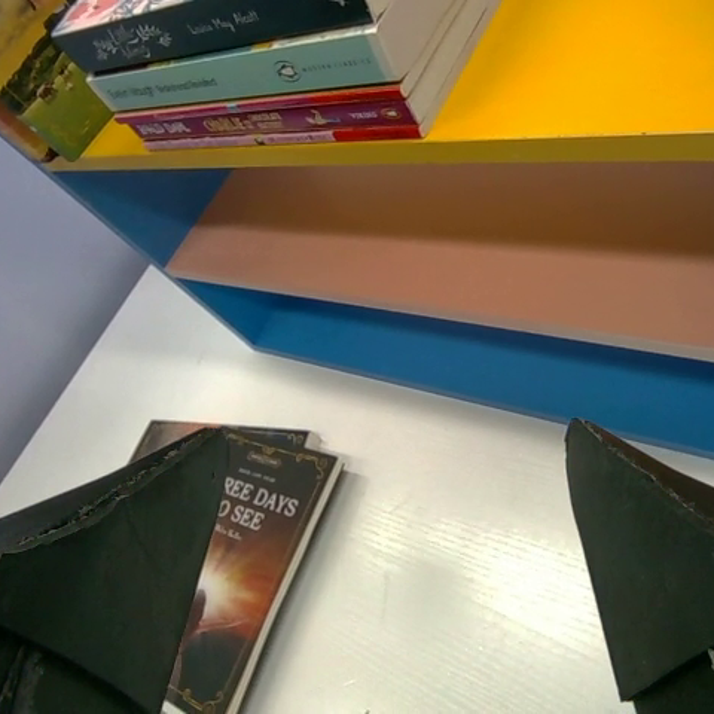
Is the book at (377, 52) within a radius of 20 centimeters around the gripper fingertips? yes
